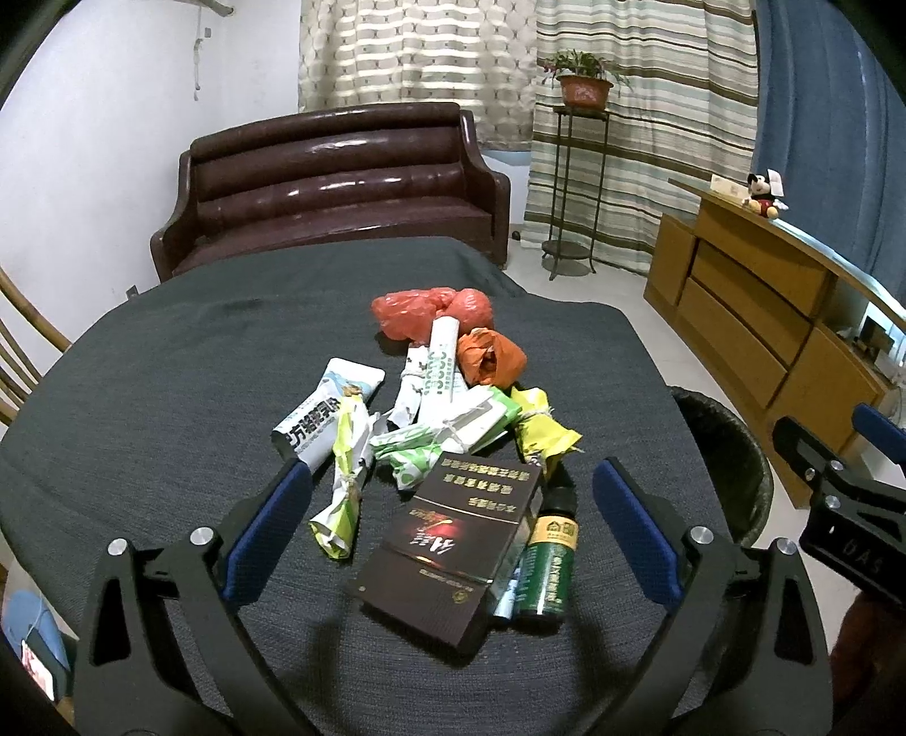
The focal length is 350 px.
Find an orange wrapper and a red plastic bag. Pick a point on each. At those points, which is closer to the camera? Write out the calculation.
Orange wrapper: at (488, 359), depth ≈ 22.5 cm
Red plastic bag: at (407, 315), depth ≈ 26.4 cm
Comparison: 22.5 < 26.4
Closer to the camera: orange wrapper
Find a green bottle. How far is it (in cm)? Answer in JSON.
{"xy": [545, 573], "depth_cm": 12.5}
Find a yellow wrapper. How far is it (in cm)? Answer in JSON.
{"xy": [542, 438], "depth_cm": 17.7}
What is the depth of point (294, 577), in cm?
13.4
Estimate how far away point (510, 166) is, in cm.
203.8
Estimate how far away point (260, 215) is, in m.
1.645
